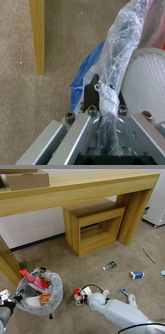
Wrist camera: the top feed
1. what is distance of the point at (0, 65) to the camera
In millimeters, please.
399 millimeters.
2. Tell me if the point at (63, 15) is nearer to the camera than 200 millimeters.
No.
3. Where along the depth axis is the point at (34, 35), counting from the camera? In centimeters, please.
30.7 centimeters.
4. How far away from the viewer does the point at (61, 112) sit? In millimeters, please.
389 millimeters.
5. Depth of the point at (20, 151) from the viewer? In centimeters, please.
32.3 centimeters.
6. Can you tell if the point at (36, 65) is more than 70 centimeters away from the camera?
No.
